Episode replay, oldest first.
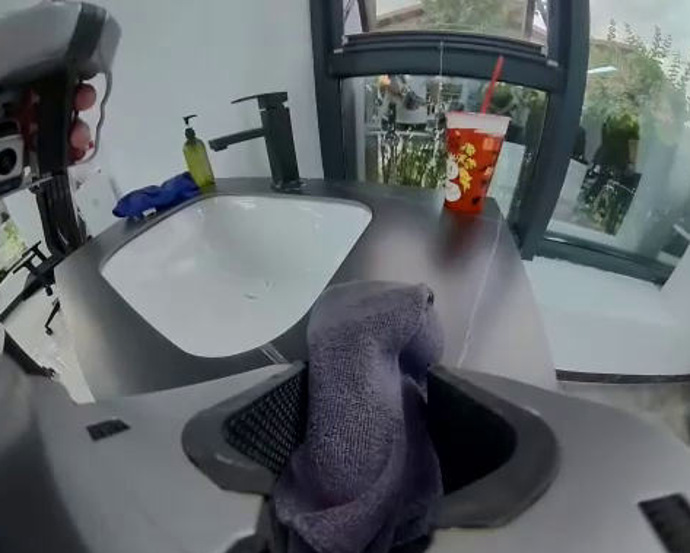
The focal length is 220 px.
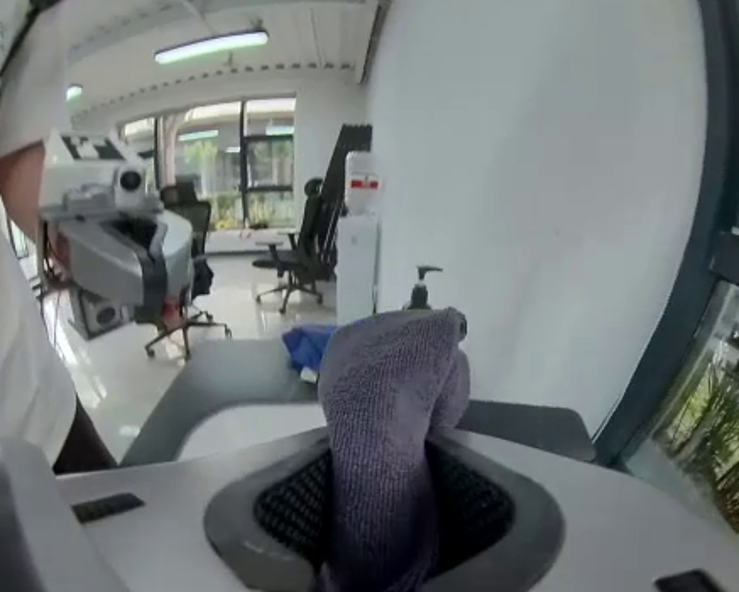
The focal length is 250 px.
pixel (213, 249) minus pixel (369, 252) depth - 202.4 cm
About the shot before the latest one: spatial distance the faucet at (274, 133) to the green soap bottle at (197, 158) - 28.4 cm
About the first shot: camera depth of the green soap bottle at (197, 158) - 46.9 cm
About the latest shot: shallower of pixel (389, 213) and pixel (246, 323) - pixel (389, 213)
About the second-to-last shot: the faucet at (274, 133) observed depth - 34.8 cm
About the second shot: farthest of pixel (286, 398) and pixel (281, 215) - pixel (281, 215)
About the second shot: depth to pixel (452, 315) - 10.4 cm
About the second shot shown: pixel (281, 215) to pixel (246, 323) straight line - 255.4 cm
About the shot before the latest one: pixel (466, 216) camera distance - 28.1 cm
